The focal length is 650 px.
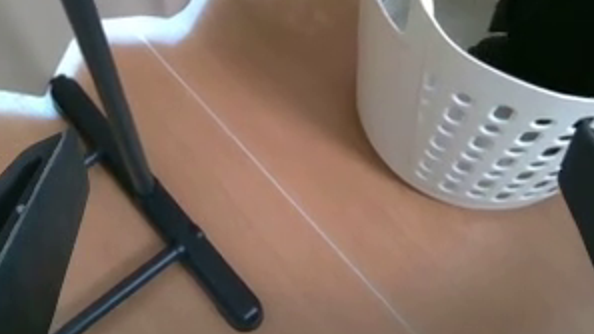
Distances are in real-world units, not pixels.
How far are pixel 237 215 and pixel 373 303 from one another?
188 mm

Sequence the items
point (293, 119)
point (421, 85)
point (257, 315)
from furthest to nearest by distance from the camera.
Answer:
point (293, 119) > point (257, 315) > point (421, 85)

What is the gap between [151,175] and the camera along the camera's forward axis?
0.72 meters

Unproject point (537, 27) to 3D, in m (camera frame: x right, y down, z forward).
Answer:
(0.251, -0.148, 0.696)

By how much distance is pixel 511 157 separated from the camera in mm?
629

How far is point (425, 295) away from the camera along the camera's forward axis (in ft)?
2.46

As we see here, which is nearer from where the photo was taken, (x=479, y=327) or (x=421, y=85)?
(x=421, y=85)

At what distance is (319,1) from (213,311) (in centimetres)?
46.3

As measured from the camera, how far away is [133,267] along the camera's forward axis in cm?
73.8

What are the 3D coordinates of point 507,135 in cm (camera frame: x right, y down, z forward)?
(18.5, -2.9, 58.7)

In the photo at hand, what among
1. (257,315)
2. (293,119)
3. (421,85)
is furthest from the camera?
(293,119)

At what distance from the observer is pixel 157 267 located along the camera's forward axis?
721 millimetres

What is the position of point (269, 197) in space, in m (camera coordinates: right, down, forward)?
(-0.035, 0.035, 0.791)

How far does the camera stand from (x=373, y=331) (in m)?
0.73

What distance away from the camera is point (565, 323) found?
748 millimetres

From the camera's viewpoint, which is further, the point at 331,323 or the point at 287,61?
the point at 287,61

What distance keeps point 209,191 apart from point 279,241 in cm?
10.5

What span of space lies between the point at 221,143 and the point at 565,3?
1.368 feet

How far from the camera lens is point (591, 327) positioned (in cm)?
74.7

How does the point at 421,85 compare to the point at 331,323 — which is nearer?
the point at 421,85

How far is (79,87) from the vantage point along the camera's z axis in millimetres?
809

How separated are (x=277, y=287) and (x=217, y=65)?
1.024 feet

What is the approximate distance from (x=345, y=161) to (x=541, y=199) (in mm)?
236
